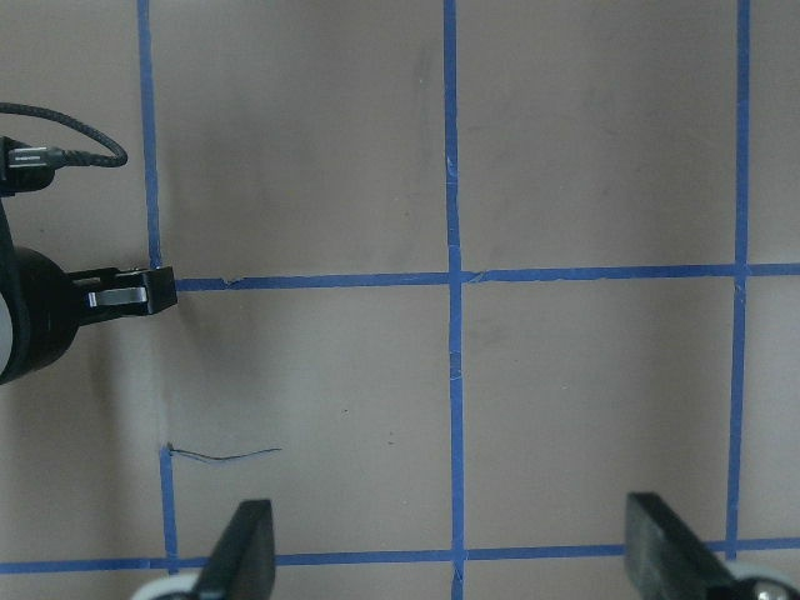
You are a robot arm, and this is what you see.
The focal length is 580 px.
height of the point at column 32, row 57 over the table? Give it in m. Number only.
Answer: 0.000
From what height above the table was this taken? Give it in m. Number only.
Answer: 0.481
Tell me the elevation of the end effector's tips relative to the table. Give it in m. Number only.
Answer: 0.327
